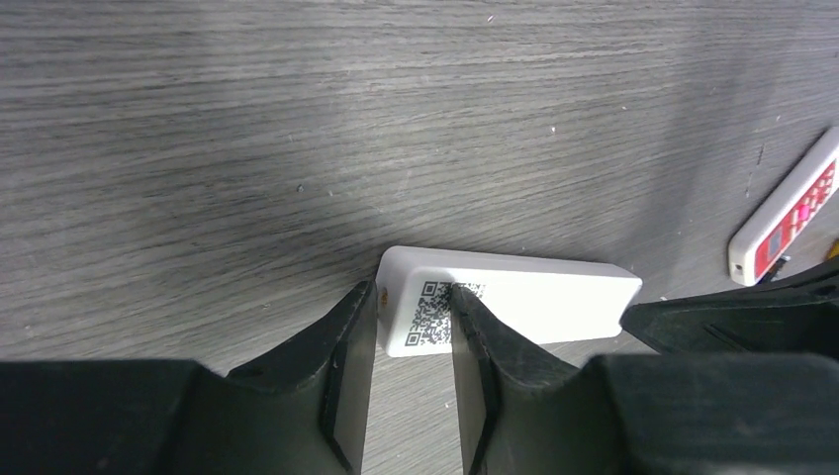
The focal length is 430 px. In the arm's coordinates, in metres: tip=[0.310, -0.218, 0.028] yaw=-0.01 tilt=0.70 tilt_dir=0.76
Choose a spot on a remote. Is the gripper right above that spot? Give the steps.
Remote: at (796, 200)
Where the gripper would land: (410, 291)
Error right in the image ~ 0.319 m
Error up in the image ~ -0.018 m, after correcting for the viewing angle (in raw pixels, the point is above the landing spot)
Image right, in the arm's axes = (cos(yaw), sin(yaw)) = (cos(-0.01), sin(-0.01)) = (1.000, -0.010)
Image up, in the arm's axes = (-sin(yaw), cos(yaw)) = (0.010, 1.000)
Move = error right * image right + error up * image up = 0.319 * (1.000, -0.010) + (-0.018) * (0.010, 1.000) = (0.319, -0.021) m
Target = tip + move = (0.310, -0.218) + (0.319, -0.021) = (0.629, -0.239) m
Length of the move = sqrt(0.319**2 + (-0.021)**2) = 0.320 m
Lined up (within 0.02 m)? 0.320 >= 0.02, so no
